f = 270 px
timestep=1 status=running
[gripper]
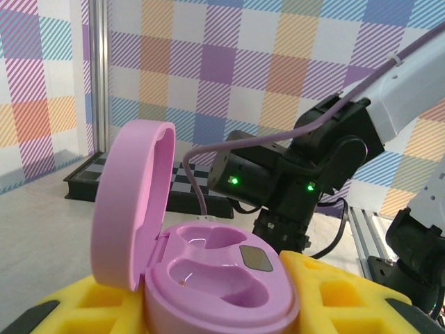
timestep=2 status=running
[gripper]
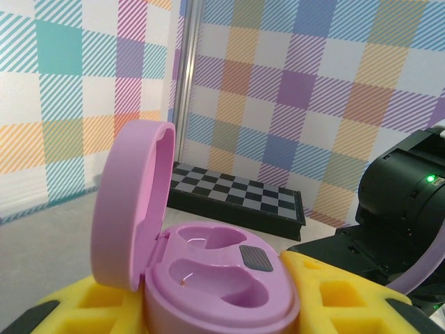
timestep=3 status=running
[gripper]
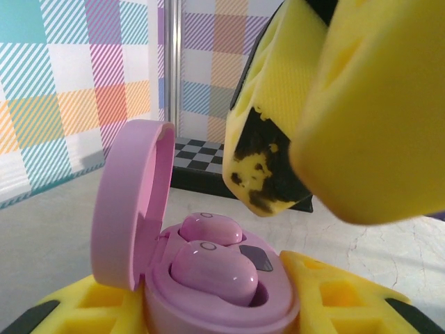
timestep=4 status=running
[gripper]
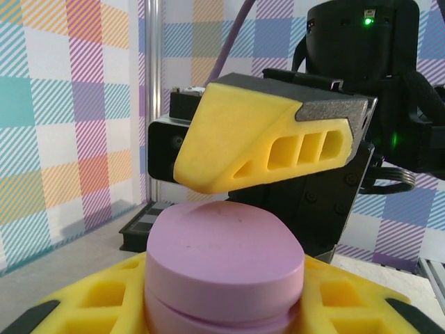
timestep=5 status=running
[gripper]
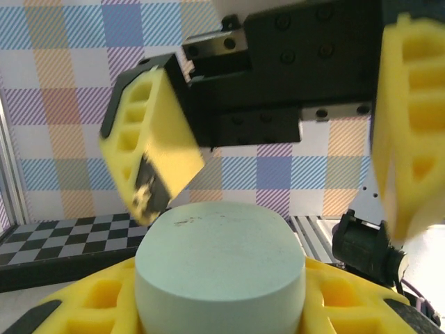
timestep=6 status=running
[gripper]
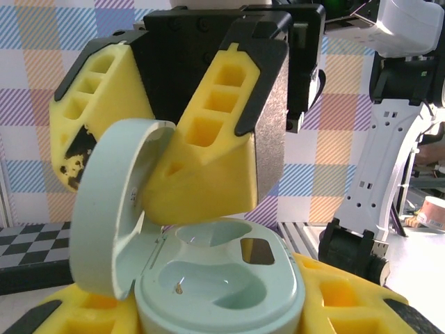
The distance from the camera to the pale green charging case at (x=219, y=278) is 7.3 centimeters.
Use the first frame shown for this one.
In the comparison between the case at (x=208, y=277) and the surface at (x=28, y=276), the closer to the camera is the case at (x=208, y=277).
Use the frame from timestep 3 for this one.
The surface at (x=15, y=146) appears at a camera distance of 48.0 centimeters.
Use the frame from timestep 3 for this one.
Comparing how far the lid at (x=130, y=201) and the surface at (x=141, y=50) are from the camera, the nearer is the lid at (x=130, y=201).
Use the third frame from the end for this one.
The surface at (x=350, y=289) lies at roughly 6.4 centimeters from the camera.
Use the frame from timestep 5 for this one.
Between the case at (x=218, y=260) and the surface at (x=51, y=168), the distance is 78.7 centimeters.
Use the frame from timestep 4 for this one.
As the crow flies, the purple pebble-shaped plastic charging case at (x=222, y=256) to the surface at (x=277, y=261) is 1.2 centimeters.
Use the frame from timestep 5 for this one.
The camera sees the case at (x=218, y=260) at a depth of 6.5 centimeters.
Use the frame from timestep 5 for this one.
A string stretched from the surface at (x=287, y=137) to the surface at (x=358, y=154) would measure 61.4 centimeters.
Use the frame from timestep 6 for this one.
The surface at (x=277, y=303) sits 6.2 centimeters from the camera.
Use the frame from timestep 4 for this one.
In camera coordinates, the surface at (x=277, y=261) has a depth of 6.2 centimeters.
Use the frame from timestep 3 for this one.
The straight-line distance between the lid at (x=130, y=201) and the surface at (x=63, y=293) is 3.5 centimeters.
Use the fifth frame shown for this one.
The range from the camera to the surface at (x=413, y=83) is 7.4 centimeters.
